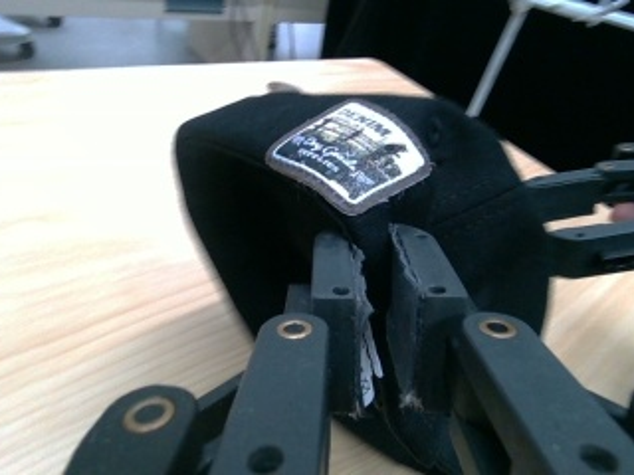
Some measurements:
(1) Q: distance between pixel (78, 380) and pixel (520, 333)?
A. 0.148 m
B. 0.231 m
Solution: B.
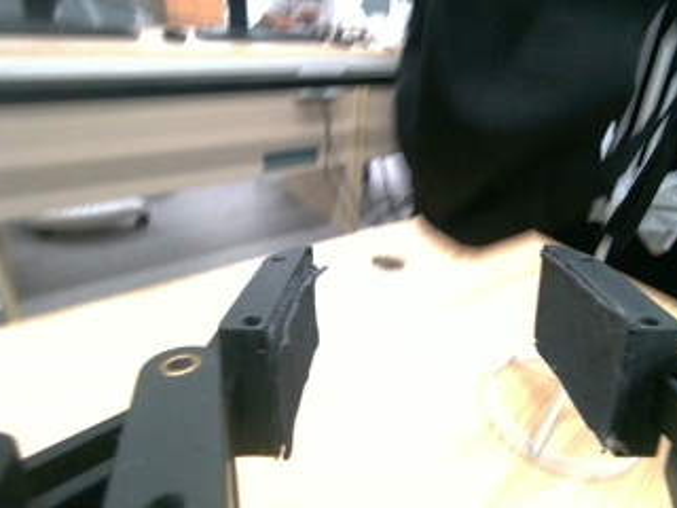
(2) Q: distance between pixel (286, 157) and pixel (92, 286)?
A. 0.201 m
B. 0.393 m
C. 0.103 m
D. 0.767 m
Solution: D.
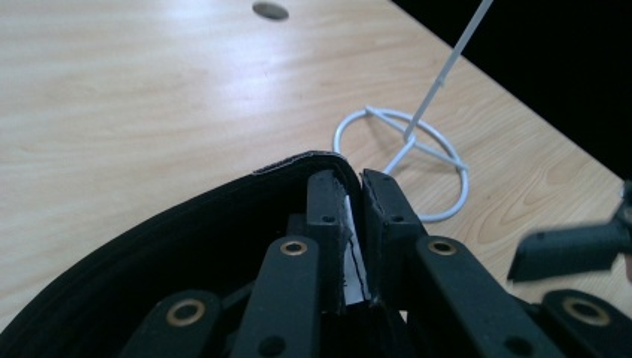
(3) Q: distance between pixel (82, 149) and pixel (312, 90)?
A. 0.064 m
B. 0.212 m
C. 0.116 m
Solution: B.
